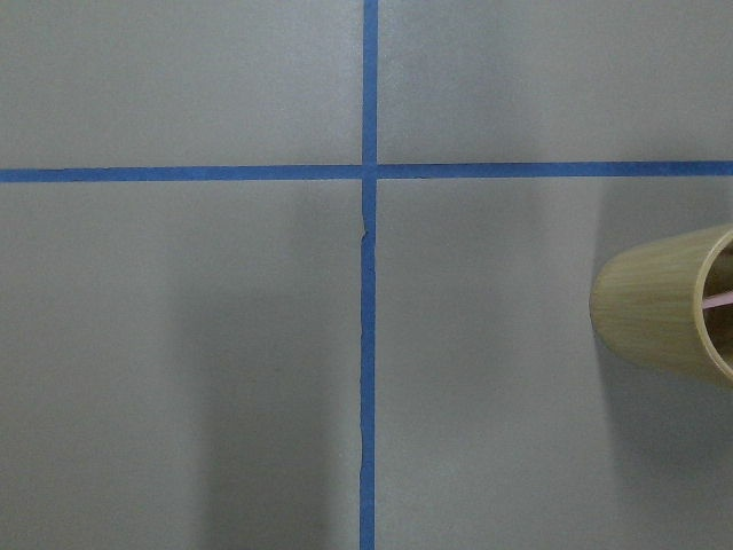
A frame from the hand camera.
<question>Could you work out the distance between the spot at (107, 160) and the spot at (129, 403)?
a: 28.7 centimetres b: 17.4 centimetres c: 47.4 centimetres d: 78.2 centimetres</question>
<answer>b: 17.4 centimetres</answer>
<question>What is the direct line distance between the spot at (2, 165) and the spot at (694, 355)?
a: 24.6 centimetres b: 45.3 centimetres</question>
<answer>b: 45.3 centimetres</answer>
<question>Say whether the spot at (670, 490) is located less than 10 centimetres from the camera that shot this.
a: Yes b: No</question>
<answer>b: No</answer>
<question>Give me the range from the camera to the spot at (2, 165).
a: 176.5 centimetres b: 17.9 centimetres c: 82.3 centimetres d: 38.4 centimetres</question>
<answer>d: 38.4 centimetres</answer>
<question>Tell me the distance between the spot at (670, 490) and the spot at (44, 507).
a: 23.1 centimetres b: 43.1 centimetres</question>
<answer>b: 43.1 centimetres</answer>
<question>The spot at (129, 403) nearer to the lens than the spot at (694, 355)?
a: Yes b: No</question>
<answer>b: No</answer>
